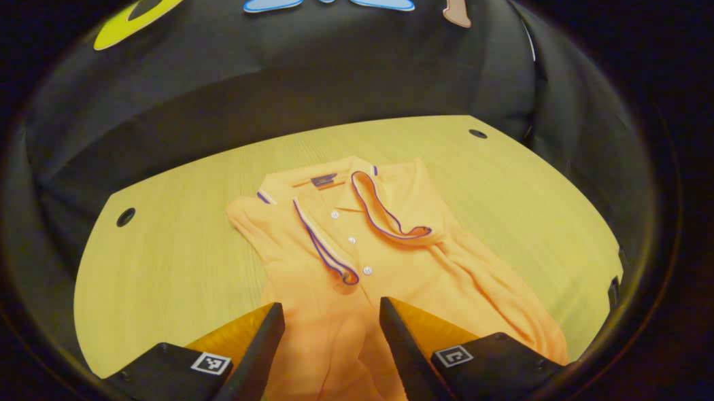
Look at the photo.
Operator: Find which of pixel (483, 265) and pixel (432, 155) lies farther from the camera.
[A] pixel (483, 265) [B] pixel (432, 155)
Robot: B
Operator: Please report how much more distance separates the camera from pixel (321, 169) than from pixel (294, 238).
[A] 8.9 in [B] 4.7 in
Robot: B
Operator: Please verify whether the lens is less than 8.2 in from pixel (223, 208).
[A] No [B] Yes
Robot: A
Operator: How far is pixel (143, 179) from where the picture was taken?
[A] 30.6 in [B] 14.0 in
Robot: B
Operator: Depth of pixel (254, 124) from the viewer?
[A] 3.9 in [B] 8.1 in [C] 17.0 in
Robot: C
